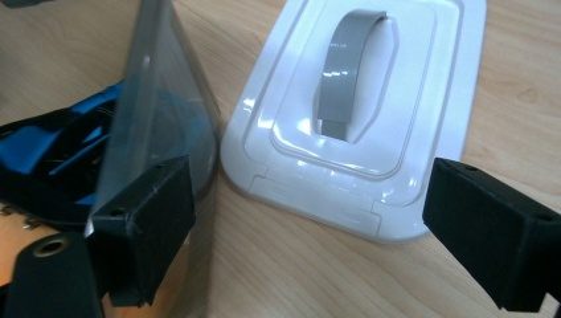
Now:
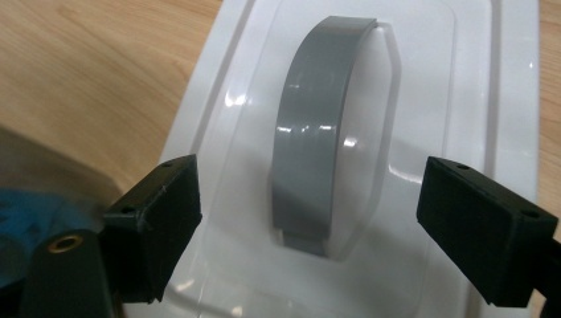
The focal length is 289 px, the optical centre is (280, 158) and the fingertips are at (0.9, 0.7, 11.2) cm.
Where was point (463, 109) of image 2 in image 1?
[434, 69]
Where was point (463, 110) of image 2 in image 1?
[434, 70]
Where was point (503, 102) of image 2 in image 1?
[458, 66]
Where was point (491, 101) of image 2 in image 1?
[451, 67]
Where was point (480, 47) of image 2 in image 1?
[449, 35]
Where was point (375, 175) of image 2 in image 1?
[375, 107]
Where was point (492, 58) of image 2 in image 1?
[455, 42]
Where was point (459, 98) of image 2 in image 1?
[433, 65]
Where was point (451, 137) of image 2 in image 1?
[426, 84]
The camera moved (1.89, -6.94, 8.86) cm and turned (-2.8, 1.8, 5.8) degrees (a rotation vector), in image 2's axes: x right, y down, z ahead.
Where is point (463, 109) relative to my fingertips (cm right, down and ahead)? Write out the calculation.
Match in image 1: (434, 69)
Lens distortion: small
Corrected for the turn = (434, 69) rotated by (2.8, -1.8, -5.8) degrees = (415, 40)
Shift in y = 40 − 109 = -69 px
Pixels from centre = 40 − 158 = -118 px
Depth = (focal length × move down − pixels from centre × move ahead) / shift = (289 × (-6.94) − (-118) × 8.86) / (-69) = (-2005.66 − (-1045.48)) / (-69) = -960.18 / (-69) = 13.9 cm
Right of the camera = (x − centre x) × depth / focal length = (463 − 280) × 13.9 / 289 = 8.8 cm
Down from the camera = (y − centre y) × depth / focal length = (109 − 158) × 13.9 / 289 = -2.4 cm
From the fingertips = (right, down, depth) − fingertips = (8.8, -2.4, 13.9) − (0.9, 0.7, 11.2) = (7.9, -3.1, 2.7) cm
Would the fingertips close on that exact spot? no
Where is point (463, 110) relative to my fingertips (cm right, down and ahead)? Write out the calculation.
Match in image 1: (434, 70)
Lens distortion: small
Corrected for the turn = (434, 70) rotated by (2.8, -1.8, -5.8) degrees = (415, 41)
Shift in y = 41 − 110 = -69 px
Pixels from centre = 41 − 158 = -117 px
Depth = (focal length × move down − pixels from centre × move ahead) / shift = (289 × (-6.94) − (-117) × 8.86) / (-69) = (-2005.66 − (-1036.62)) / (-69) = -969.04 / (-69) = 14.0 cm
Right of the camera ≈ 9.0 cm
Down from the camera ≈ -2.4 cm
From the fingertips = (right, down, depth) − fingertips = (9.0, -2.4, 14.0) − (0.9, 0.7, 11.2) = (8.1, -3.1, 2.8) cm
Would the fingertips close on that exact spot? no
